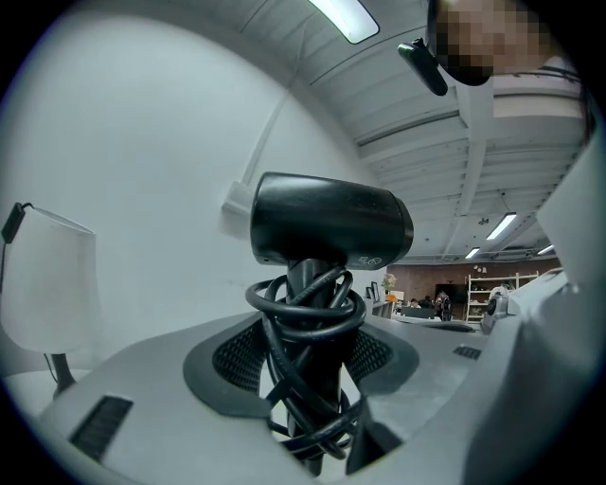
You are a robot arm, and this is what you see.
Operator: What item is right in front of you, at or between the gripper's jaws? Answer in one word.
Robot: Hairdryer
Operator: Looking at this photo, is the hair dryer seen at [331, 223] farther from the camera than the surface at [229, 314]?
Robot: no
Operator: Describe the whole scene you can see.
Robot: A black hair dryer with its cord wrapped around the handle stands in front of you, with a white-shaded lamp to the left against a plain white wall. Behind it is a large open room with ceiling lights, white shelving and a brick-coloured wall, where some people can be seen far off. Part of a person, with the face blurred out, is also visible at the top right.
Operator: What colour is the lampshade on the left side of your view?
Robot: White
